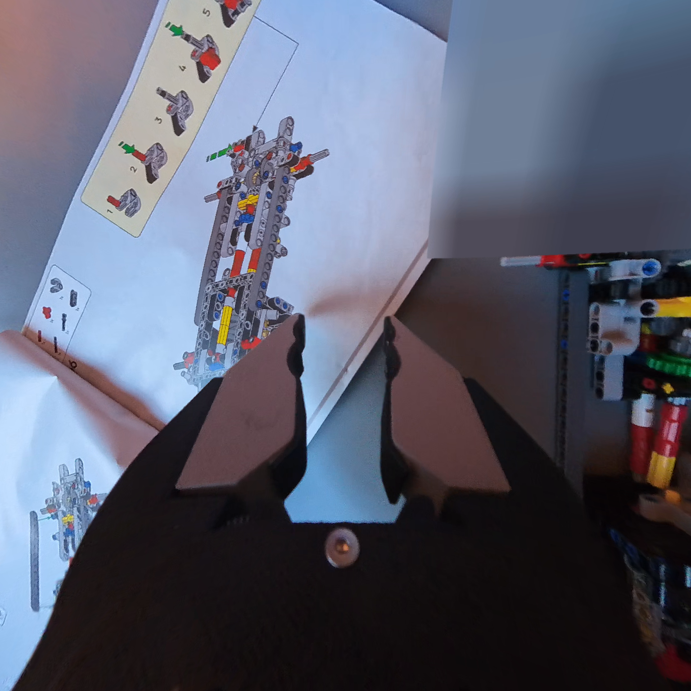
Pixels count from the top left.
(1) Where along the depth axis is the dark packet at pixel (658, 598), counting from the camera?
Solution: about 10.6 cm
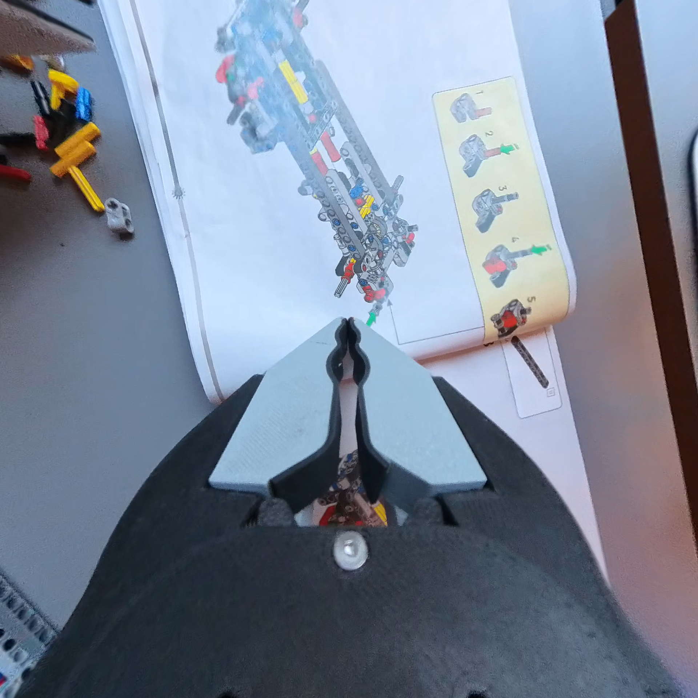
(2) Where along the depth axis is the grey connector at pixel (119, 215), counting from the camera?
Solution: about 14.6 cm
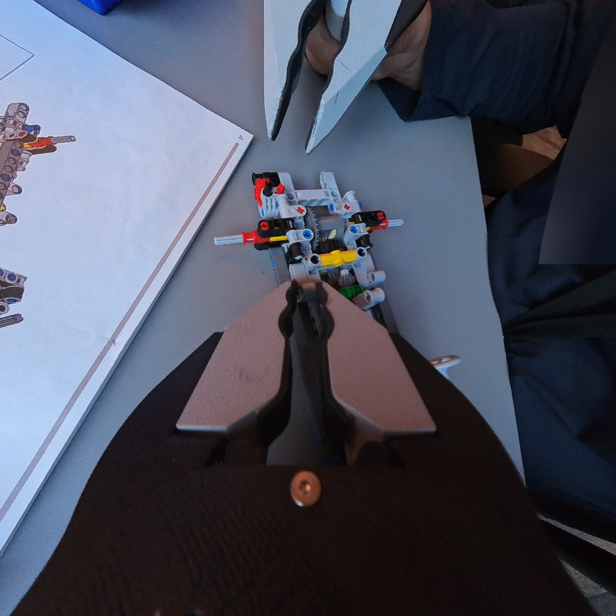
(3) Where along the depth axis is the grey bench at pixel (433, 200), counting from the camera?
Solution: about 24.7 cm
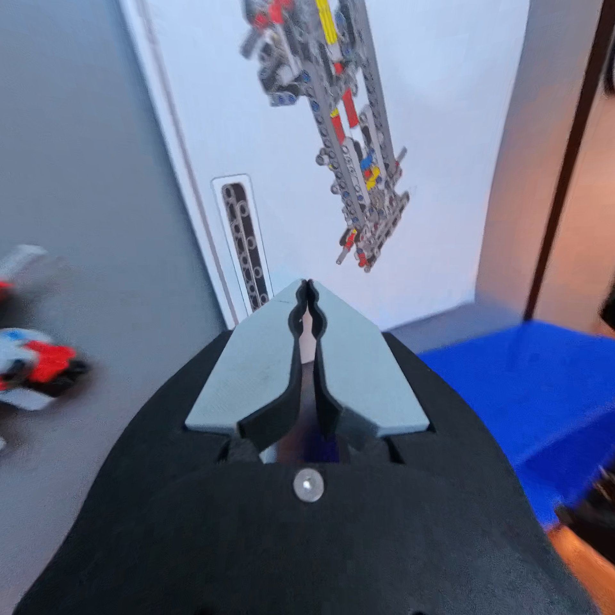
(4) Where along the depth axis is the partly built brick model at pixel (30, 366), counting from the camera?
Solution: about 9.7 cm
